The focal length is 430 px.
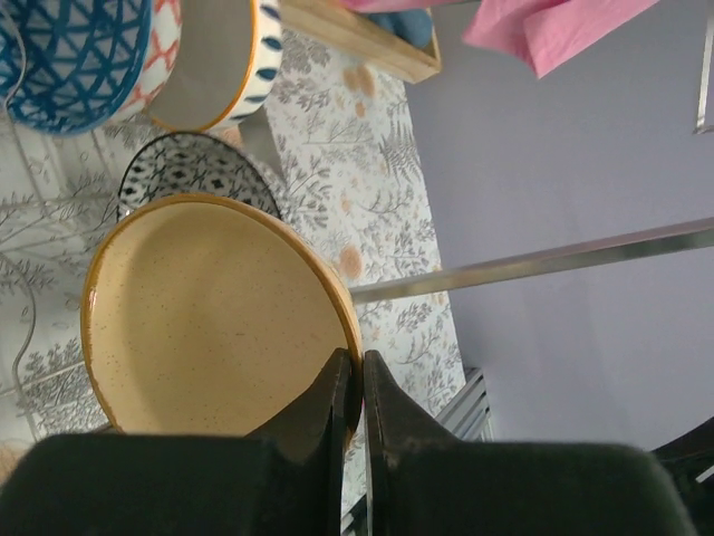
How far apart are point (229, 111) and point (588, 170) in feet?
1.798

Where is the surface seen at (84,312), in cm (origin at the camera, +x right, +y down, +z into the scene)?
(-10.5, 1.5, 16.3)

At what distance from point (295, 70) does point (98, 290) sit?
1.249 feet

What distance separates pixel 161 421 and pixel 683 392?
0.752 m

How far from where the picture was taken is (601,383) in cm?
65.8

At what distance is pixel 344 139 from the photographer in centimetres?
52.8

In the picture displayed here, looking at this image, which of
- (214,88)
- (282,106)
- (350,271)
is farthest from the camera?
(350,271)

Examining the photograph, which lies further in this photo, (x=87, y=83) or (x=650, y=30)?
(x=650, y=30)

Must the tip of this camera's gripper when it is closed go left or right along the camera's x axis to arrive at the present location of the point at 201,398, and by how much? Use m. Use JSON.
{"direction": "left", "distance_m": 0.058}

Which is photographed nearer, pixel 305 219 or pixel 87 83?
pixel 87 83

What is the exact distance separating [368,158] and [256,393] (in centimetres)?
45.2

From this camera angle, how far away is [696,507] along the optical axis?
30.5 cm

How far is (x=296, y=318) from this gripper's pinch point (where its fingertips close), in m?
0.019

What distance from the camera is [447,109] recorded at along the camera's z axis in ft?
2.311

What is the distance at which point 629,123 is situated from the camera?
578 mm

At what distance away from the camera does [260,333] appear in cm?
16.2

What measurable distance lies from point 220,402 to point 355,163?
0.418 meters

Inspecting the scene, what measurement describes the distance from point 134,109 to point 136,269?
0.295 ft

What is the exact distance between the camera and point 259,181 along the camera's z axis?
0.697ft

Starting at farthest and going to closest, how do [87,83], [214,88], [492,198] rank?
[492,198], [214,88], [87,83]

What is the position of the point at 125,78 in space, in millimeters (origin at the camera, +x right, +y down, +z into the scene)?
(-107, -89, 196)

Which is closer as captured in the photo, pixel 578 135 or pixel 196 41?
pixel 196 41

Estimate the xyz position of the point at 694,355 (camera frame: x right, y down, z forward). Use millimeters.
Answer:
(457, 112, 584)

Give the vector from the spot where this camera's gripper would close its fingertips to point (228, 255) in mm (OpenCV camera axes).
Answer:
(-44, -25, 10)

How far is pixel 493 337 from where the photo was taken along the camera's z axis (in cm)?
73.6

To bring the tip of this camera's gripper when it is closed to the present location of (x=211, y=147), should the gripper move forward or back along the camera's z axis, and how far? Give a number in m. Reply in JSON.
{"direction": "forward", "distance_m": 0.071}

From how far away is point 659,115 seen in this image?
21.99 inches
